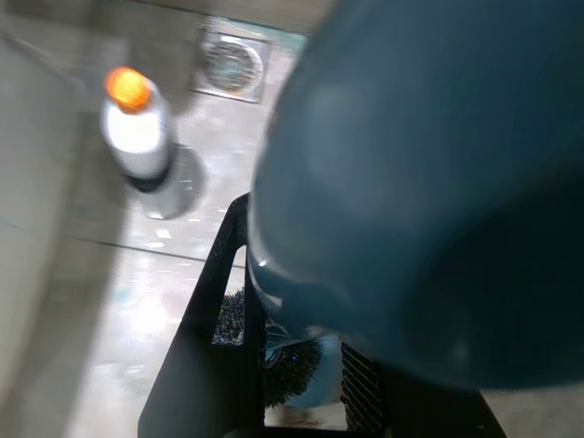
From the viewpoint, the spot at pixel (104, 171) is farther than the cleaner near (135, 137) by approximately 8.8 in.
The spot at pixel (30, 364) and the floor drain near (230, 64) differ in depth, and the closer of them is the spot at pixel (30, 364).
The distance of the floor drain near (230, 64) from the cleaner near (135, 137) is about 12.7 in.
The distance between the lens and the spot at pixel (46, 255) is 22.6 in.
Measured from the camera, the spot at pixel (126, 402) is 22.0 in away.
